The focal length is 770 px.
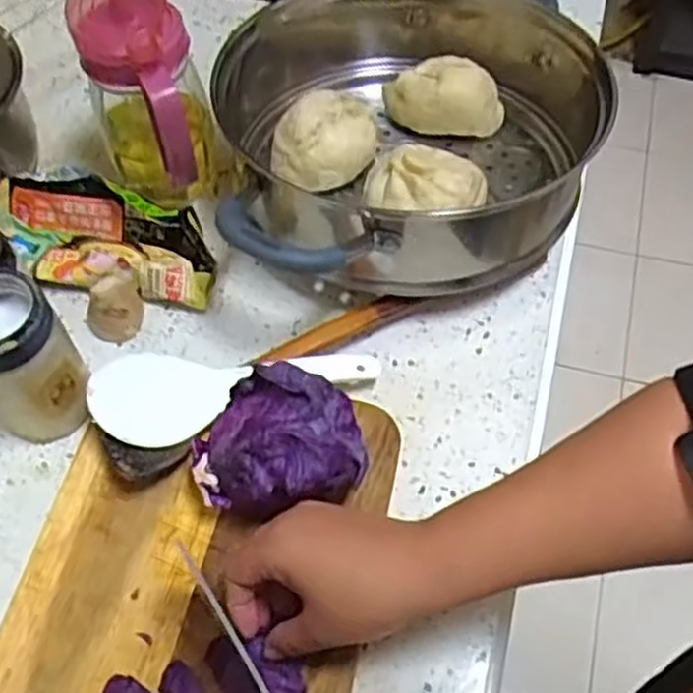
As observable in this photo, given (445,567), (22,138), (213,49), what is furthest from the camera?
(213,49)

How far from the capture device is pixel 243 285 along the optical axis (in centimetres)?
58.7

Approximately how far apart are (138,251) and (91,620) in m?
0.264

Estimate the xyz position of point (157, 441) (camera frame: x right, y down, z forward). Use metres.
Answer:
(-0.114, 0.058, 0.461)

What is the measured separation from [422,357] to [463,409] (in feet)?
0.161

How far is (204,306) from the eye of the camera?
57.0 centimetres

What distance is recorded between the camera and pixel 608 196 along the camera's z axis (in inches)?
72.74

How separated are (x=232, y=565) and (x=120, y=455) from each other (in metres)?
0.106

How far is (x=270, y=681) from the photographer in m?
0.413

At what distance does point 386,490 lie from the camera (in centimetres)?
48.0

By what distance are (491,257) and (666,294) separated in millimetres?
1202

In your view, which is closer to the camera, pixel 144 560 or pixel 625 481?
pixel 625 481

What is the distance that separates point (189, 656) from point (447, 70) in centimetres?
48.2

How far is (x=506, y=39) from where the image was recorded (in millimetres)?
659

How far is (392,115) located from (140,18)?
0.760 feet

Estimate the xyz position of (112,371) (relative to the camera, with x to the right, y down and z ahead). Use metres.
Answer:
(-0.149, 0.016, 0.486)

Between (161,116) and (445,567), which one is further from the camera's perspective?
(161,116)

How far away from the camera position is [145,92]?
0.504 m

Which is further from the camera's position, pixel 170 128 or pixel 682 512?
pixel 170 128

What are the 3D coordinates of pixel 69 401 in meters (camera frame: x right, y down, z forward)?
(-0.179, 0.036, 0.492)

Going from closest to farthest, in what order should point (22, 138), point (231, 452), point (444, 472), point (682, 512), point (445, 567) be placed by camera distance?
point (682, 512)
point (445, 567)
point (231, 452)
point (444, 472)
point (22, 138)

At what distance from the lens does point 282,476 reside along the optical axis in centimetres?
41.4

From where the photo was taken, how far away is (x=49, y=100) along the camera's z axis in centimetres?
69.7
